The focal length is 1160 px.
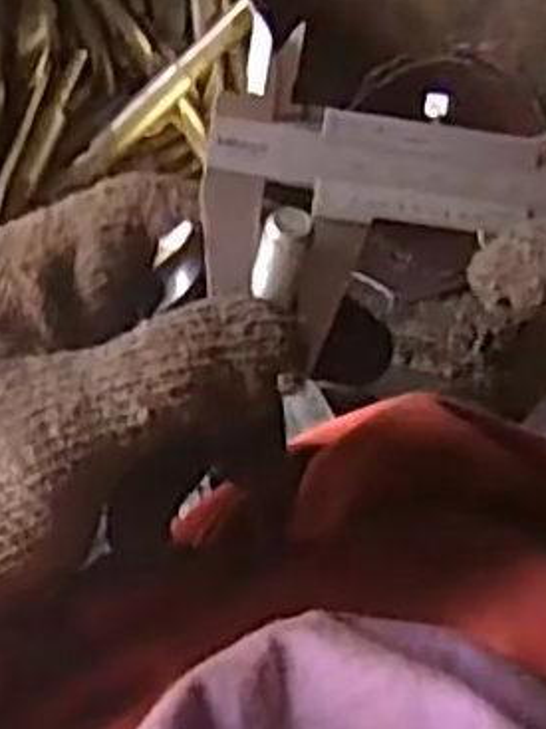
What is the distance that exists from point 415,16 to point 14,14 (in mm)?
178

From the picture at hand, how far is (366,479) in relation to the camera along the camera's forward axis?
0.374m

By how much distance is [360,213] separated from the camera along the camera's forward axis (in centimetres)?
29.3

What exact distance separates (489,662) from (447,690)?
43 millimetres

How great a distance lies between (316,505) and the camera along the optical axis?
0.371 m

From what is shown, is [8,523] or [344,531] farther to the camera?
[344,531]

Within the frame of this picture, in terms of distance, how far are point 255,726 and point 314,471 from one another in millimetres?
128

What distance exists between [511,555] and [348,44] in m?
0.264

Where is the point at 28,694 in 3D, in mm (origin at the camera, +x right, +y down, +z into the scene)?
(-68, 90, 329)

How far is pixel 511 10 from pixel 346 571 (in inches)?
11.25

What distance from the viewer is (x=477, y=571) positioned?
13.55 inches

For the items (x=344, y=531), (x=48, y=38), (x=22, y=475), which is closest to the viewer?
(x=22, y=475)

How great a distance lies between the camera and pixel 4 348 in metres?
0.289

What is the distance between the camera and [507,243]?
289 millimetres

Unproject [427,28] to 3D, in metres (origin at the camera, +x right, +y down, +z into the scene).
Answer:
(0.070, -0.151, 0.514)

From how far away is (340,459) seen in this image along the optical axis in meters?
0.381

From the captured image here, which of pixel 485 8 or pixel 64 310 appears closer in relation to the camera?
pixel 64 310

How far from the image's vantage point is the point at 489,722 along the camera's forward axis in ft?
0.798

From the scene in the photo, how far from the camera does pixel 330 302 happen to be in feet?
0.972

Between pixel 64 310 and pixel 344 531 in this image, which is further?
pixel 344 531

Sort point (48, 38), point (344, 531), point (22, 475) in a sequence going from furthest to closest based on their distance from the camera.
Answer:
point (48, 38)
point (344, 531)
point (22, 475)

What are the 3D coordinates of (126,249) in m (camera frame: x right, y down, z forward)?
(-0.038, -0.030, 0.298)

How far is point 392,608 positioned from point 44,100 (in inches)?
10.33
